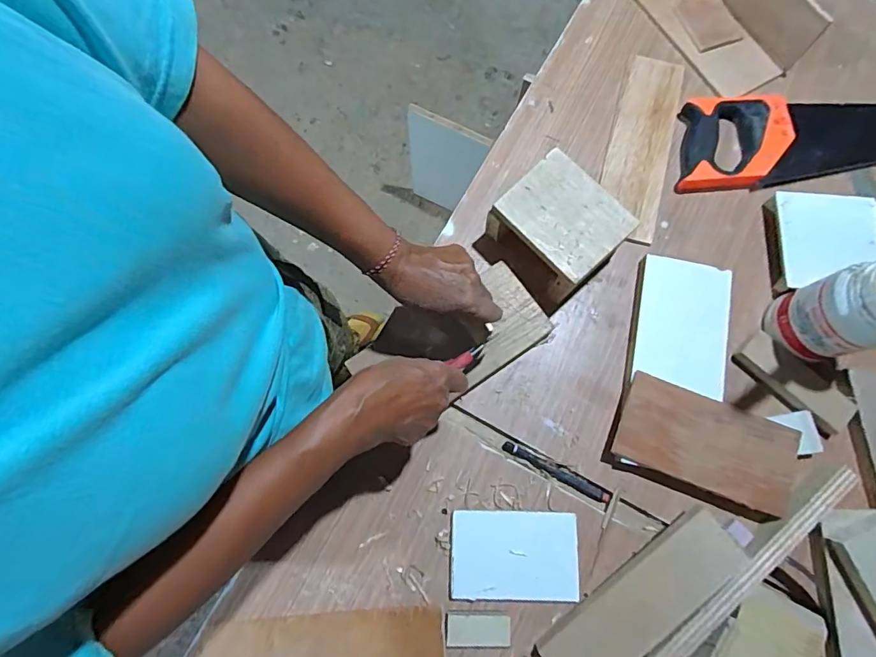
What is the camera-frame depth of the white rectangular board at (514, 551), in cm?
46.2
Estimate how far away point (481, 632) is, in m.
0.44
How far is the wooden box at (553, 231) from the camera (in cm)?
52.1
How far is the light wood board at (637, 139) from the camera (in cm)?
58.4
